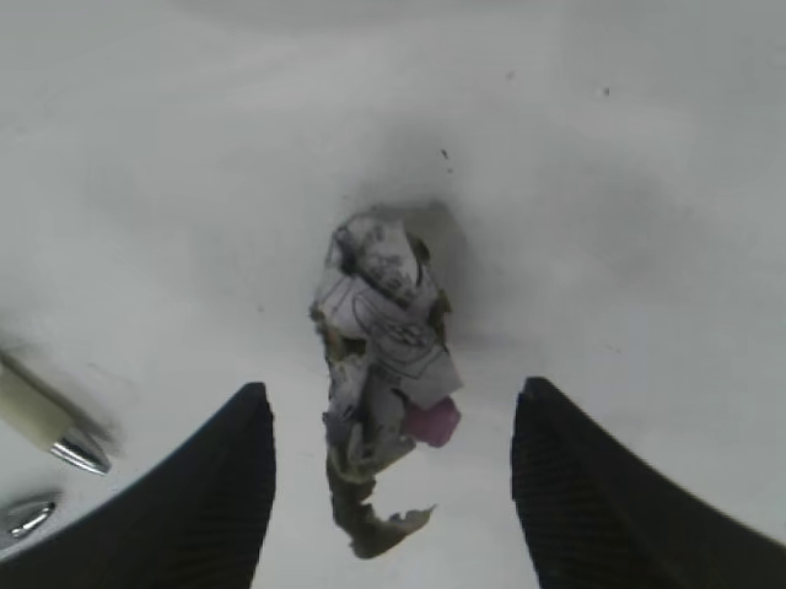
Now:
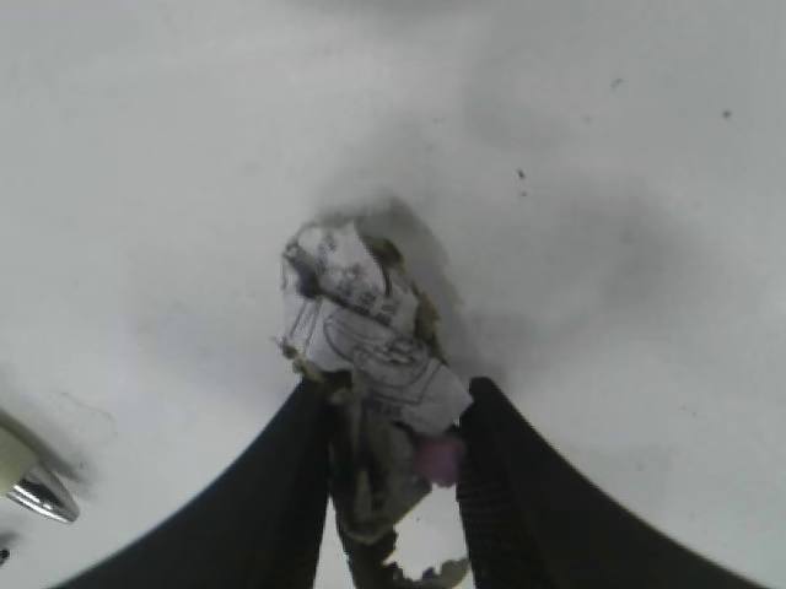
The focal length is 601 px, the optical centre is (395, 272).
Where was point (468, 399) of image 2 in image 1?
on the gripper
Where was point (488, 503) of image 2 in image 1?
on the gripper
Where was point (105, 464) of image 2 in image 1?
[130, 424]
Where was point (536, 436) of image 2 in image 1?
on the gripper
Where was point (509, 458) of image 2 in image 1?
on the gripper
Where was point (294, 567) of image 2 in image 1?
on the gripper
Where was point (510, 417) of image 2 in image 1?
on the gripper
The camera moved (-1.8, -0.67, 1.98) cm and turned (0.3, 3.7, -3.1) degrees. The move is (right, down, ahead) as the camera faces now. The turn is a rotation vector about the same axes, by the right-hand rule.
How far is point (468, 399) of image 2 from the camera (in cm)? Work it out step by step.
In image 1: it moves with the camera, so can't triangulate
Depth ≈ 10.4 cm
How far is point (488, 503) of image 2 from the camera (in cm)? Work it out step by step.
In image 1: it moves with the camera, so can't triangulate
Depth ≈ 9.2 cm
